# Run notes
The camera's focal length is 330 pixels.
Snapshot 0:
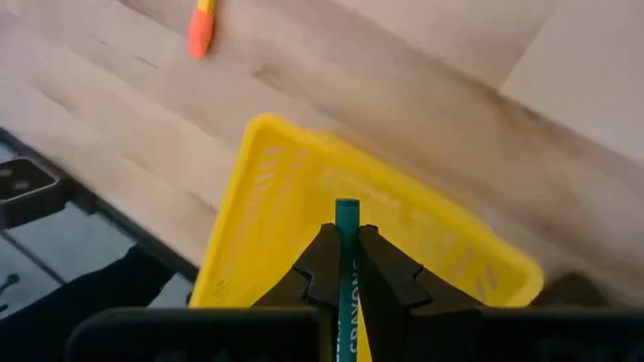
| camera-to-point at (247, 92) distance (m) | 0.182 |
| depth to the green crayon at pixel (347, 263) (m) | 0.097 |
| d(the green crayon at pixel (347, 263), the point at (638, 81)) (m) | 0.128 |
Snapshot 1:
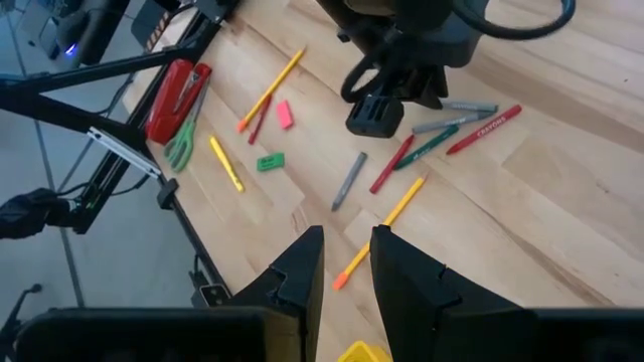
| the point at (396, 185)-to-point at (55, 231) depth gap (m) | 2.300 |
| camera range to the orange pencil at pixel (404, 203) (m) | 0.387 |
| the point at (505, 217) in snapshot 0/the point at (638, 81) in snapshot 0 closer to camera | point at (638, 81) in snapshot 0 |
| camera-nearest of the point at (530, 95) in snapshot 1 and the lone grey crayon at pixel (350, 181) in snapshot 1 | point at (530, 95) in snapshot 1 |
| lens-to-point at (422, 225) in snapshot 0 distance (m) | 0.158 |
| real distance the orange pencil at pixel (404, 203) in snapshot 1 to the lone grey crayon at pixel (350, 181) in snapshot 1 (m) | 0.079 |
